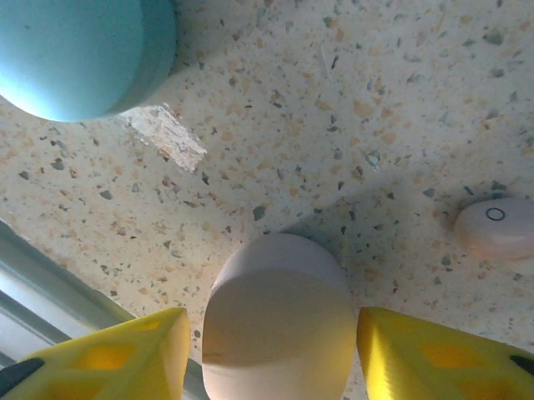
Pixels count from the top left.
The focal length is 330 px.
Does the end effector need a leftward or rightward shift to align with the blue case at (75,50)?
Easy: left.
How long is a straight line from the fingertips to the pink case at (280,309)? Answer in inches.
That's about 0.6 in.
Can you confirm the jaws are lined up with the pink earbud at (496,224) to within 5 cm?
No.
